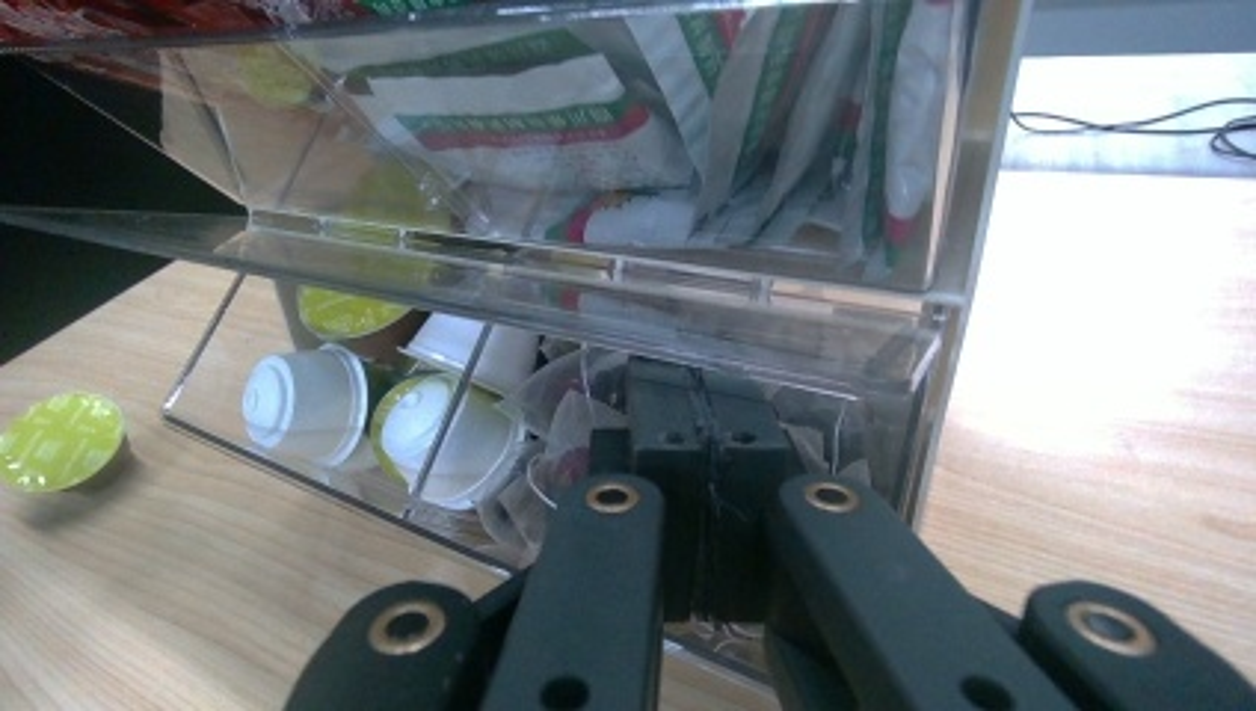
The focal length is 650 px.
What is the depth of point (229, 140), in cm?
19.9
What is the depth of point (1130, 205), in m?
0.374
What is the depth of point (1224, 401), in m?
0.263
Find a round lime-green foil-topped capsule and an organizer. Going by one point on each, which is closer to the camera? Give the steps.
Round lime-green foil-topped capsule: at (63, 439), depth ≈ 32.1 cm
Organizer: at (667, 182), depth ≈ 14.8 cm
Depths: 14.8 < 32.1
Closer: organizer
